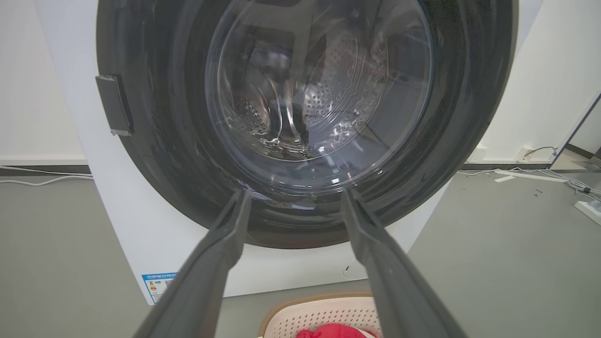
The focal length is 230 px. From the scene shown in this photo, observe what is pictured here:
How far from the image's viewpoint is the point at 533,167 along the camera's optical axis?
1184mm

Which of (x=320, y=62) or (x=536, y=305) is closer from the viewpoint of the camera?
(x=320, y=62)

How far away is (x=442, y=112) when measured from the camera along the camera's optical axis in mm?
333

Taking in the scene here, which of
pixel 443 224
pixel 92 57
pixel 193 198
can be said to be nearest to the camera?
pixel 92 57

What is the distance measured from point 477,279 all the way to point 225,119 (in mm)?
792

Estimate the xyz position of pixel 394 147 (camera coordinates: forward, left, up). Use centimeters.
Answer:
(37.1, -15.6, 2.6)

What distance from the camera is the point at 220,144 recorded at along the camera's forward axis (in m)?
0.306

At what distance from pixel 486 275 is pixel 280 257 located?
2.069ft

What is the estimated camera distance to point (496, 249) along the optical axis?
73.2 cm

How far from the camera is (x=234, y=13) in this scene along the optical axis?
0.235 meters

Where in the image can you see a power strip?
(589,208)

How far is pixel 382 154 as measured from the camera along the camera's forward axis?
1.238 ft

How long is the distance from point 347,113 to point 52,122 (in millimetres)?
1159

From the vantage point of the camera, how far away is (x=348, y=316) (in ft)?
1.421

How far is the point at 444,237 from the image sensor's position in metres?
0.753

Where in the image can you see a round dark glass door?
(319, 94)

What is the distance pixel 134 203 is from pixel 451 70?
482 millimetres

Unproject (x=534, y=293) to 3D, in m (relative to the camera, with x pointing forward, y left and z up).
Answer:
(0.602, -0.667, -0.369)

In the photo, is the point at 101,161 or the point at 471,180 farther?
the point at 471,180
